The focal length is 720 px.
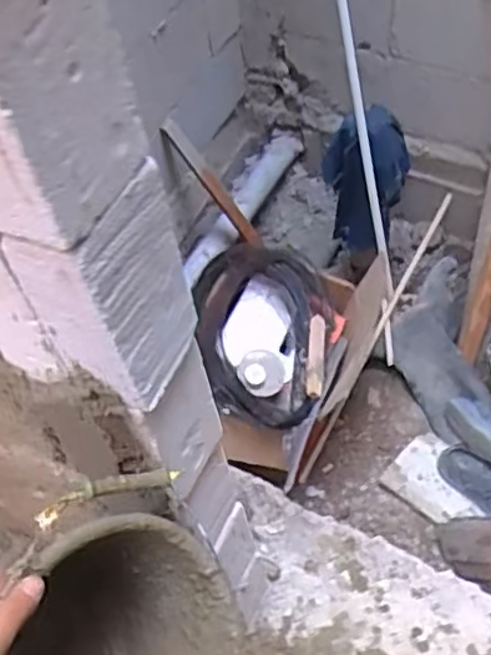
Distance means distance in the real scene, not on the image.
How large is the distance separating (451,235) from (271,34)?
673 millimetres

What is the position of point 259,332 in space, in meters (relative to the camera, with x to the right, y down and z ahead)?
(0.034, 0.015, 1.605)

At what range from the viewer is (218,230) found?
6.213 ft

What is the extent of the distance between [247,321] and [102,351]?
3.442ft

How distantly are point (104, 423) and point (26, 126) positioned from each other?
30.3 cm

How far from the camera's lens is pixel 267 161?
6.783ft

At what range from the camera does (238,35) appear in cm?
175.9

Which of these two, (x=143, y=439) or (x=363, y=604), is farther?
(x=363, y=604)

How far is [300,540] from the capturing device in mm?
1340

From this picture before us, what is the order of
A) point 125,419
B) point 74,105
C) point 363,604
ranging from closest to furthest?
1. point 74,105
2. point 125,419
3. point 363,604

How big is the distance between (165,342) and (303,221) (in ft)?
5.043

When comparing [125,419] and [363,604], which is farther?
[363,604]

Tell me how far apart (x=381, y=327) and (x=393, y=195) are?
0.305 metres

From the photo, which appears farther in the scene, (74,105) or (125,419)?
(125,419)

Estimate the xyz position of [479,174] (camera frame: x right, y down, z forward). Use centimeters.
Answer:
(60.1, -38.6, 188.6)

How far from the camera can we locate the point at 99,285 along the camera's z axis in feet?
1.620

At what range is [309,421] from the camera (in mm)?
1388

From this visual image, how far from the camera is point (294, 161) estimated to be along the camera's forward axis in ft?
6.732

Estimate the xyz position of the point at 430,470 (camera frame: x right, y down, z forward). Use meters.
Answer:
(0.412, 0.319, 1.565)

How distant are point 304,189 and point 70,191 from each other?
5.518 ft

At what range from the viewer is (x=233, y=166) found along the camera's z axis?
2.085m

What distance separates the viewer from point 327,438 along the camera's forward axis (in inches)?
66.29

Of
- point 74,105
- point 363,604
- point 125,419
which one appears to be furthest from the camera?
point 363,604
